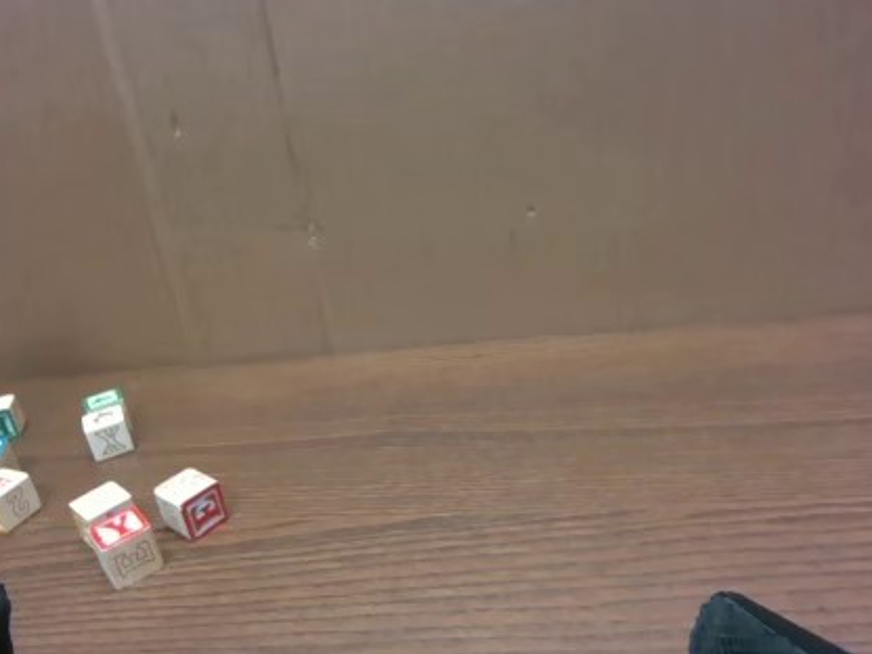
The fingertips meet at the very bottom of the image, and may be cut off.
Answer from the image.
From the fingertips, the distance to the pale cube at [191, 502] comes to 338 mm.
